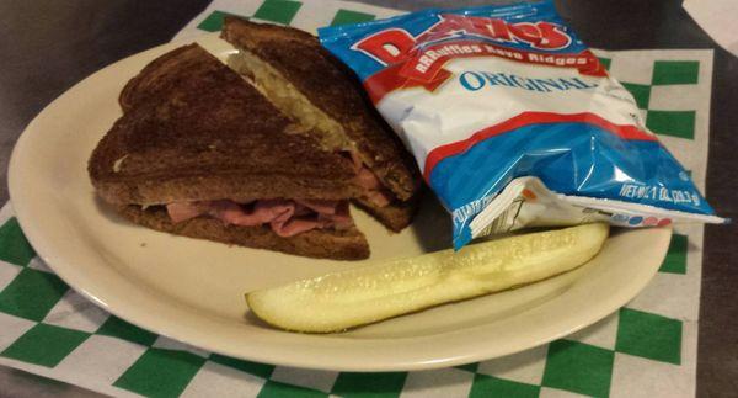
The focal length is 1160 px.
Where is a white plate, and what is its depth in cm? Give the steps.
Location: (225, 272)
Opposite edges: (14, 203), (609, 312)
Apparent size = sqrt((609 - 14)**2 + (312 - 203)**2) = 605 px
Actual size ~ 23.5 cm
Distance = focal length * actual size / apparent size = 1160 * 23.5 / 605 = 45.1 cm
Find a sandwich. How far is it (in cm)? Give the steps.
Location: (236, 165)
Opposite edges: (113, 126), (408, 219)
Apparent size = sqrt((408 - 113)**2 + (219 - 126)**2) = 309 px
Actual size ~ 13.2 cm
Distance = focal length * actual size / apparent size = 1160 * 13.2 / 309 = 49.6 cm
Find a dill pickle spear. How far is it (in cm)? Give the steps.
Location: (423, 280)
Opposite edges: (256, 314), (605, 238)
Apparent size = sqrt((605 - 256)**2 + (314 - 238)**2) = 357 px
Actual size ~ 13.4 cm
Distance = focal length * actual size / apparent size = 1160 * 13.4 / 357 = 43.5 cm
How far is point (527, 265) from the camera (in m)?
0.443
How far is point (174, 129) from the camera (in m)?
0.505
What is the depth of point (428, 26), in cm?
52.2
